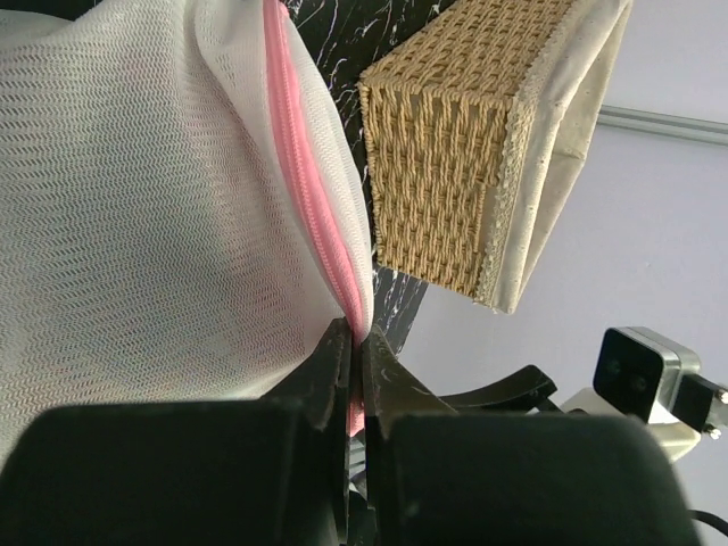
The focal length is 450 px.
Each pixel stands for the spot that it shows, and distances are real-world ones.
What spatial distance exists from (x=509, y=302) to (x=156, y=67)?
41.4 cm

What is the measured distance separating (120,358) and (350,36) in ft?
1.071

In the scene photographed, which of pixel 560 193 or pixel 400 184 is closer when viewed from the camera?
pixel 400 184

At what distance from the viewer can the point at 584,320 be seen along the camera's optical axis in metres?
0.760

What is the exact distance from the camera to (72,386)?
158 millimetres

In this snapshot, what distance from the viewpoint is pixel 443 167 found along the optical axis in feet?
1.384

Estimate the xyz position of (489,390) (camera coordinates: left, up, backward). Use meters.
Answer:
(-0.070, -0.064, -0.249)

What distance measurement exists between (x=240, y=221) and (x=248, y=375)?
6.0 centimetres

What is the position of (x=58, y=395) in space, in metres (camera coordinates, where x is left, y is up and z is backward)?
(0.110, -0.042, -0.157)

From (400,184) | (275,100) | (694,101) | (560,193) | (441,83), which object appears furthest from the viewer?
(694,101)

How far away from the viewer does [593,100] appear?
621 mm

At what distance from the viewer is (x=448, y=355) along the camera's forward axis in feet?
2.671

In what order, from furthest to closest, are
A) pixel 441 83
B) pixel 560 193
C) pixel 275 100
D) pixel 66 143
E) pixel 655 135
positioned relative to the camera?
pixel 655 135, pixel 560 193, pixel 441 83, pixel 66 143, pixel 275 100

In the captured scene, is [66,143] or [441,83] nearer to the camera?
[66,143]

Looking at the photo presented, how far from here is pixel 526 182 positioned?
0.379 meters

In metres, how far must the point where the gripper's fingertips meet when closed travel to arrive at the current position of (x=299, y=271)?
0.033

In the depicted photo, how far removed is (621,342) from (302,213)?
7.94 inches

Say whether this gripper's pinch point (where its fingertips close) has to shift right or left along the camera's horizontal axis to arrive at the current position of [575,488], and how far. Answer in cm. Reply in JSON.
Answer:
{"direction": "right", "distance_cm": 1.7}

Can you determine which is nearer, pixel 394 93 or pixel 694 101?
pixel 394 93

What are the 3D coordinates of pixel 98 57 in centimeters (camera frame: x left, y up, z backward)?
(9.9, 8.1, -16.2)

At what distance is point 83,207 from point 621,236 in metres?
0.827

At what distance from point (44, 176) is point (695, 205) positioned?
90.5cm

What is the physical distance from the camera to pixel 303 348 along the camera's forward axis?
0.549 feet

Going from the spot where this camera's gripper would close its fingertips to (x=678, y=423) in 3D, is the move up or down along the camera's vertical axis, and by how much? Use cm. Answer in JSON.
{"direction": "down", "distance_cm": 5.5}

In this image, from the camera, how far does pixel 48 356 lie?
15.7 cm

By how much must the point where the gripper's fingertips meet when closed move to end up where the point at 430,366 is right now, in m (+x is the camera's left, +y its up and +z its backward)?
(-0.121, -0.146, -0.670)

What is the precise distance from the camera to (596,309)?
2.485ft
